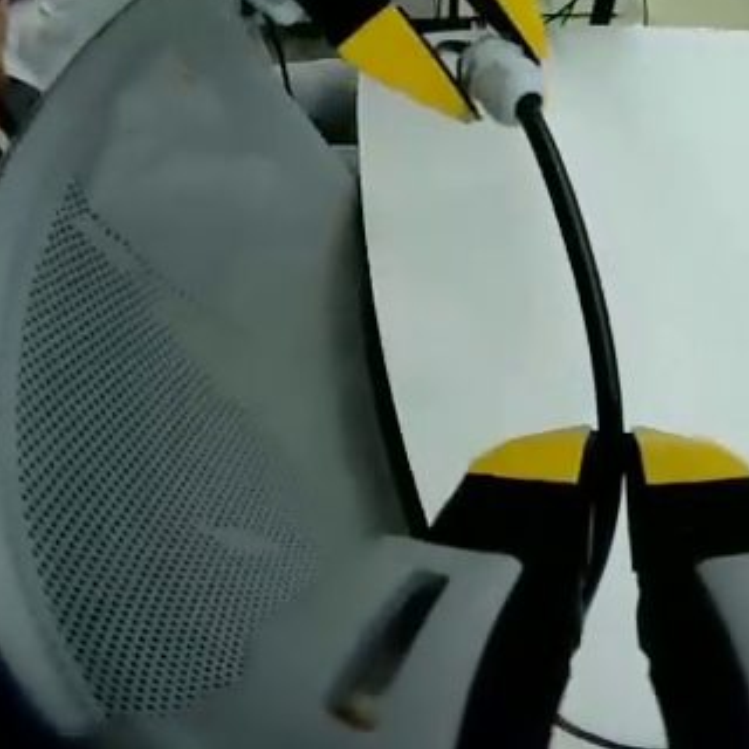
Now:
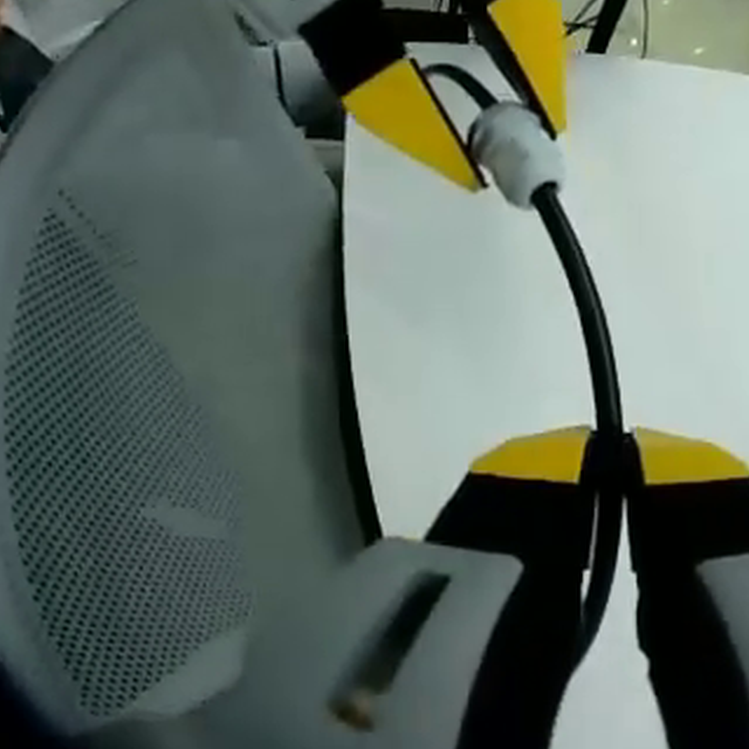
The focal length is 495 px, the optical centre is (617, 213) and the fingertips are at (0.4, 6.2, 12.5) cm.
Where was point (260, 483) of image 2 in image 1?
[299, 486]
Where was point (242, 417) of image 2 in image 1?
[276, 419]
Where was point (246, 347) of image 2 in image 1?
[276, 345]
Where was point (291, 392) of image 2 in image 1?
[326, 393]
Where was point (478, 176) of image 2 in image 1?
[470, 107]
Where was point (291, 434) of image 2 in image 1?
[329, 435]
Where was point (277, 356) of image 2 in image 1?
[310, 358]
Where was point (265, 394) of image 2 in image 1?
[299, 394]
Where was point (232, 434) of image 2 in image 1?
[267, 436]
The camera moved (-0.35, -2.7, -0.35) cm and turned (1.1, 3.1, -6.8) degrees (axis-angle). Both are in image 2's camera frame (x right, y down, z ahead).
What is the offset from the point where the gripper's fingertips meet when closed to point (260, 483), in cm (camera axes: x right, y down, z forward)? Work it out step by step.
Match in image 1: (299, 486)
Lens distortion: too large to triangulate
Estimated depth ≈ 18.7 cm
Right of the camera ≈ -19.5 cm
Down from the camera ≈ 14.8 cm
From the fingertips = (right, down, depth) − fingertips = (-19.5, 14.8, 18.7) − (0.4, 6.2, 12.5) = (-19.9, 8.6, 6.2) cm
Between the fingers? no
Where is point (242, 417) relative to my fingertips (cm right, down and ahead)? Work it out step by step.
Match in image 1: (276, 419)
Lens distortion: too large to triangulate
Estimated depth ≈ 19.9 cm
Right of the camera ≈ -20.9 cm
Down from the camera ≈ 11.4 cm
From the fingertips = (right, down, depth) − fingertips = (-20.9, 11.4, 19.9) − (0.4, 6.2, 12.5) = (-21.3, 5.2, 7.4) cm
Between the fingers? no
